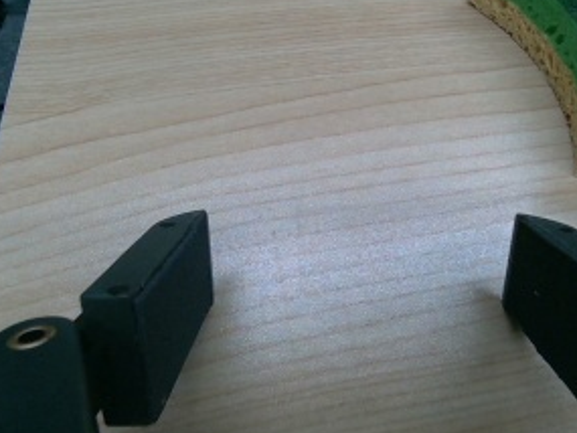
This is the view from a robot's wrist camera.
The point at <569, 199> or the point at <260, 59>, which one's closer? The point at <569, 199> is nearer.
closest to cam between the point at <11, 288> and the point at <110, 81>? The point at <11, 288> is closer.
Depth reading at the point at <280, 377>, in inches? About 3.8 inches.
